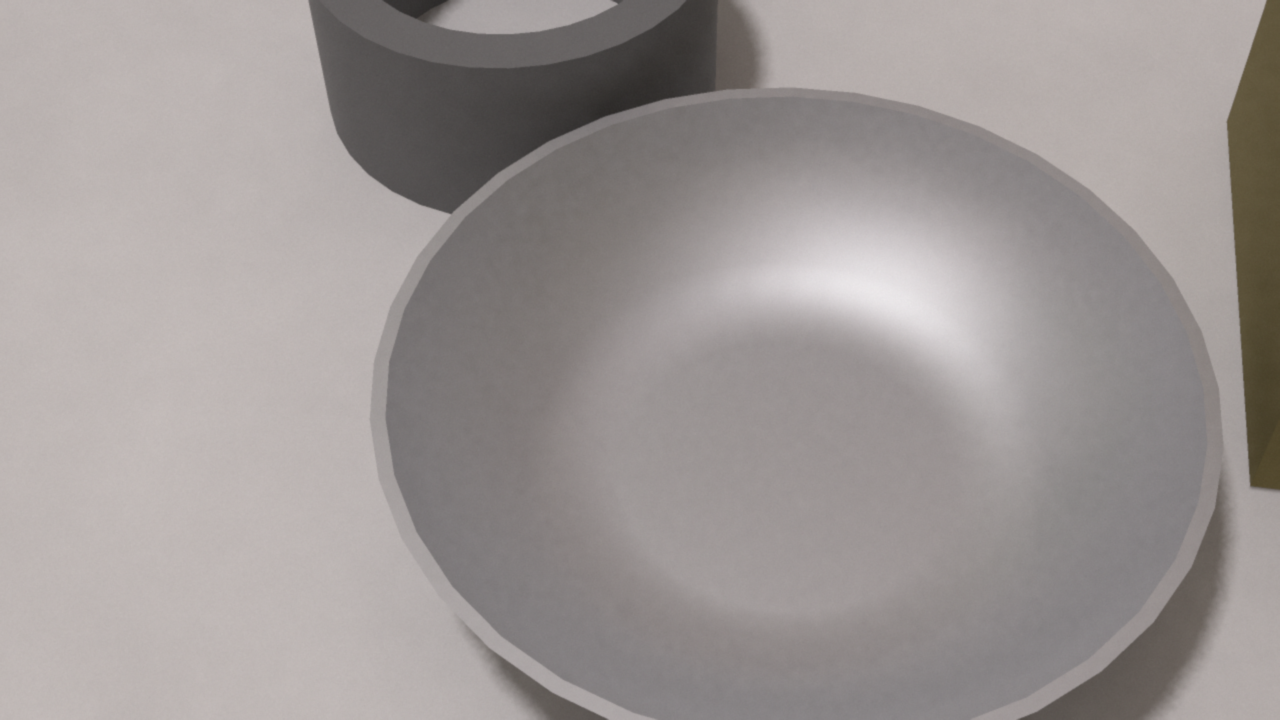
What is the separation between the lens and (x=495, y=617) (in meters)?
0.325

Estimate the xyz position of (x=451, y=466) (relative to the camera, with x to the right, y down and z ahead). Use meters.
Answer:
(-0.037, 0.021, 0.357)

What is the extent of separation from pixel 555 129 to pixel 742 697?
0.461 ft

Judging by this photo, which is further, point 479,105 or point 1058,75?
point 1058,75

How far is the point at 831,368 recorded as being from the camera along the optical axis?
0.392 metres

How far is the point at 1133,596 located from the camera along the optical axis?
1.063ft

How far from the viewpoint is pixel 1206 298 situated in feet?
1.339

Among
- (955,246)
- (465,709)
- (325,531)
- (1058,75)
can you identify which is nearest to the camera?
(465,709)

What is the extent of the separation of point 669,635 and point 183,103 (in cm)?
19.9

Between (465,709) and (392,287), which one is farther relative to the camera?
(392,287)

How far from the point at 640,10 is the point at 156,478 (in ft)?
0.481

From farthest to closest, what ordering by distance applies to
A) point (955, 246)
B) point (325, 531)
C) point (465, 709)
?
1. point (955, 246)
2. point (325, 531)
3. point (465, 709)

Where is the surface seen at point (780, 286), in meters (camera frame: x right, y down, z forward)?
(0.032, -0.017, 0.404)

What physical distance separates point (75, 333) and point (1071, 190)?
22.2 centimetres

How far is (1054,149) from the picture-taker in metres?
0.439

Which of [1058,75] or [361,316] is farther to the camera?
[1058,75]

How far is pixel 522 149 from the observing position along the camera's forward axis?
0.408 m

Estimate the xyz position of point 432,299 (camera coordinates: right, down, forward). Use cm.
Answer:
(-4.3, -1.2, 37.0)

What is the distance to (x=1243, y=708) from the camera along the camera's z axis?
34.3 centimetres

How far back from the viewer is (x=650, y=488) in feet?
1.221

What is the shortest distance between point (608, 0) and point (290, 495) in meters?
0.171

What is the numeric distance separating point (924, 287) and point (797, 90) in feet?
0.171

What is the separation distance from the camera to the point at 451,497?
0.351 metres
